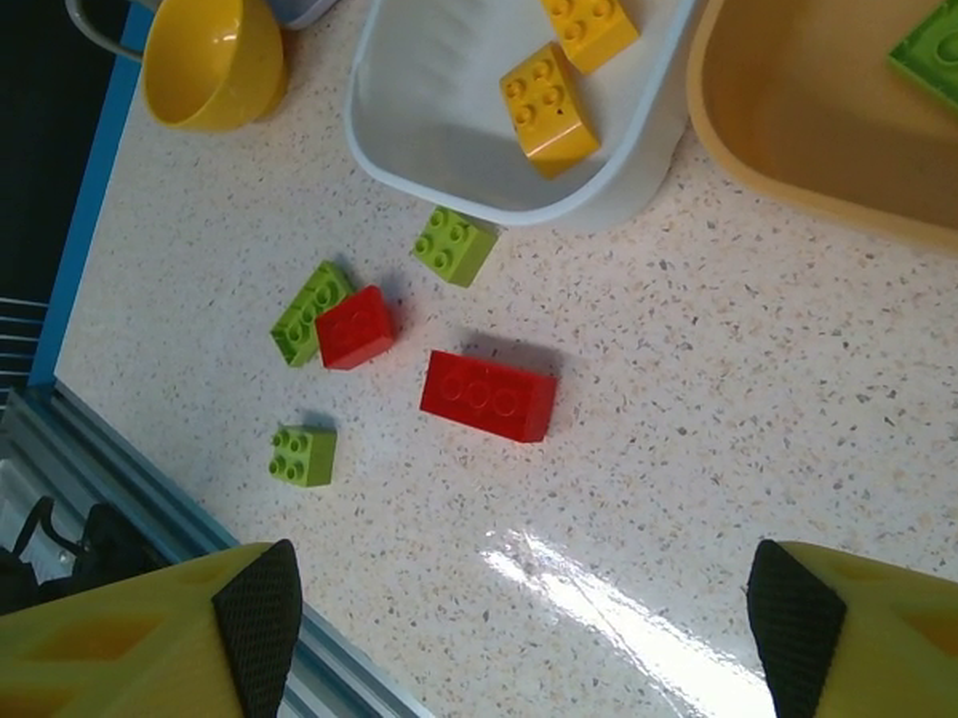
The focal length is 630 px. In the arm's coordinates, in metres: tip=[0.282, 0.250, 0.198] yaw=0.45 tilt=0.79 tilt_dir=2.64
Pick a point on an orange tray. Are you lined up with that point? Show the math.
Orange tray: at (768, 111)
Where the gripper would land if lowered vertically: (758, 487)
Error right in the picture ~ 0.017 m
Error up in the picture ~ 0.154 m
Picture right, in the arm's axes = (cos(yaw), sin(yaw)) = (cos(0.45), sin(0.45)) = (0.900, 0.435)
Picture up, in the arm's axes = (-sin(yaw), cos(yaw)) = (-0.435, 0.900)
Move = error right * picture right + error up * picture up = 0.017 * (0.900, 0.435) + 0.154 * (-0.435, 0.900) = (-0.052, 0.146) m
Goal = tip + move = (0.282, 0.250) + (-0.052, 0.146) = (0.230, 0.396) m
Distance to move = sqrt((-0.052)**2 + 0.146**2) = 0.155 m
Lined up (within 0.02 m)? 0.155 >= 0.02, so no
